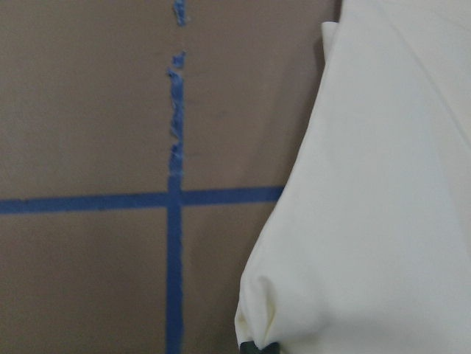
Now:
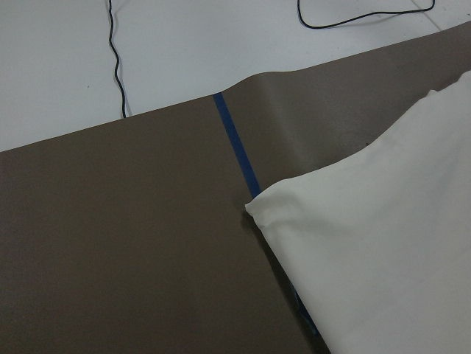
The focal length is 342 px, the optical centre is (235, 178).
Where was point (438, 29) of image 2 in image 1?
out of view
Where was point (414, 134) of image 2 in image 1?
out of view
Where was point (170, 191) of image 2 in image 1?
out of view
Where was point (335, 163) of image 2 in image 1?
out of view
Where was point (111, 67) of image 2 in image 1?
out of view
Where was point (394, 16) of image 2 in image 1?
out of view
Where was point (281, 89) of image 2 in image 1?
out of view
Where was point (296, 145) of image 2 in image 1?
out of view
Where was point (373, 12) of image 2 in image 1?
out of view
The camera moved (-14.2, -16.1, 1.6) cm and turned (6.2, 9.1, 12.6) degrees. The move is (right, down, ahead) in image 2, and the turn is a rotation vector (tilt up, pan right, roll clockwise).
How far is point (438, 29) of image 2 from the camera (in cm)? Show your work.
Match in image 1: out of view, so can't triangulate
Depth by eye: about 56.6 cm
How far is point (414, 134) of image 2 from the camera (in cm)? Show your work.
Match in image 1: out of view, so can't triangulate
Depth by eye: about 33.7 cm
